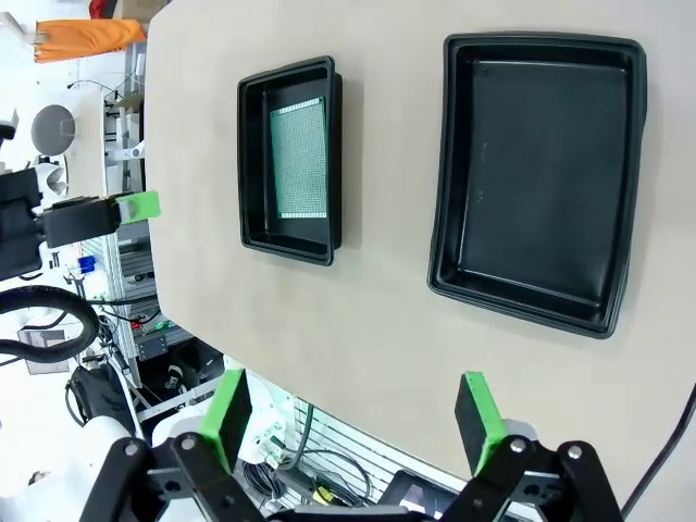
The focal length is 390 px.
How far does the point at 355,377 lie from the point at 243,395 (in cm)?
28.1

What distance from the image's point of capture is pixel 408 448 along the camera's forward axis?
378 mm

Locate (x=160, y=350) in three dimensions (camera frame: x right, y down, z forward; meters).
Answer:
(-0.906, 0.382, 1.708)

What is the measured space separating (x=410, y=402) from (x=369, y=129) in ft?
0.85

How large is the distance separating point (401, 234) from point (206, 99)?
13.85 inches

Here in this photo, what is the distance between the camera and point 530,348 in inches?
10.81

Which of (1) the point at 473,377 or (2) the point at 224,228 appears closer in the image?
(1) the point at 473,377

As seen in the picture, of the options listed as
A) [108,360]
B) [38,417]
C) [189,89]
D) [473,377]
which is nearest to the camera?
[473,377]

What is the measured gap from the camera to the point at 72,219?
0.24 meters

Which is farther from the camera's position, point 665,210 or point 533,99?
point 533,99

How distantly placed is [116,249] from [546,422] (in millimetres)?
1668

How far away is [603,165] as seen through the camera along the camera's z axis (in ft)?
0.69

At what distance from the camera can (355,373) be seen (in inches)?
15.87

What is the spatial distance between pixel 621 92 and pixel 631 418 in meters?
0.23

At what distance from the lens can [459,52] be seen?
9.19 inches

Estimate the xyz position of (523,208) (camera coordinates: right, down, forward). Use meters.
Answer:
(0.125, -0.045, 0.254)

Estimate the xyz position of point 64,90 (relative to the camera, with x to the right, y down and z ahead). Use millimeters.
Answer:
(-2239, -1432, 2246)

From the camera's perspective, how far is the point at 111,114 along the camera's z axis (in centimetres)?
232.9

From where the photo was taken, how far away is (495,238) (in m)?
0.27

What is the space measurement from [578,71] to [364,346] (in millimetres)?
310

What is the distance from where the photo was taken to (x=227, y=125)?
456mm

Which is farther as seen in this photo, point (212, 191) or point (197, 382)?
point (197, 382)

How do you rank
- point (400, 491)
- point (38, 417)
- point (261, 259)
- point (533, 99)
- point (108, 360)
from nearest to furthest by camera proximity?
1. point (533, 99)
2. point (261, 259)
3. point (400, 491)
4. point (108, 360)
5. point (38, 417)
